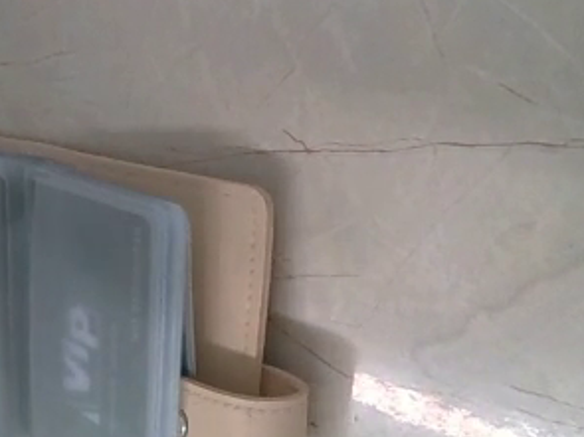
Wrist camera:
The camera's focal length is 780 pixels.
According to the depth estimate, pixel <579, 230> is 5.7 inches from the camera.
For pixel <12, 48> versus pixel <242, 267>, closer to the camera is pixel <242, 267>.
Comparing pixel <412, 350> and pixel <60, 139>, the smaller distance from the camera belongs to pixel <412, 350>.
